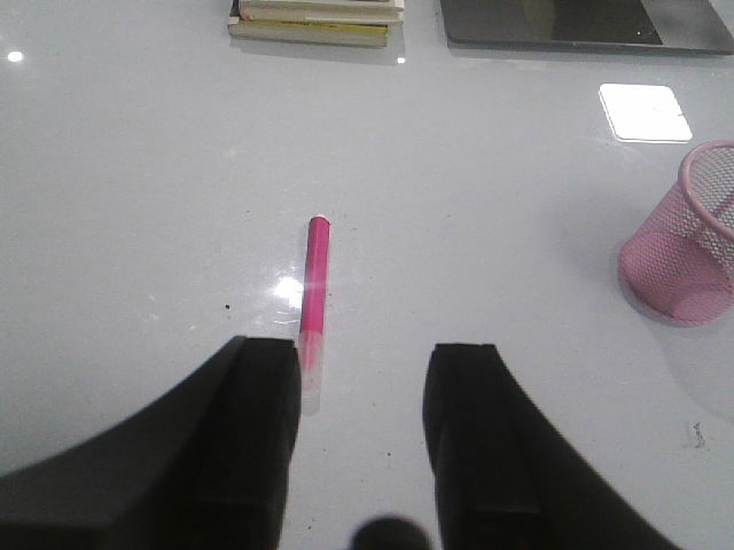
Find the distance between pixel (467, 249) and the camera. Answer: About 42 centimeters.
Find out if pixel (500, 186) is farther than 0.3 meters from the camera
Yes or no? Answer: Yes.
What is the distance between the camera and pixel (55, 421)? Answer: About 33 centimeters.
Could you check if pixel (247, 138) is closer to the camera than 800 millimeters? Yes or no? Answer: Yes.
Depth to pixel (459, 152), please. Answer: About 48 centimeters.
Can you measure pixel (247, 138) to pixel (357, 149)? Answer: About 9 centimeters.
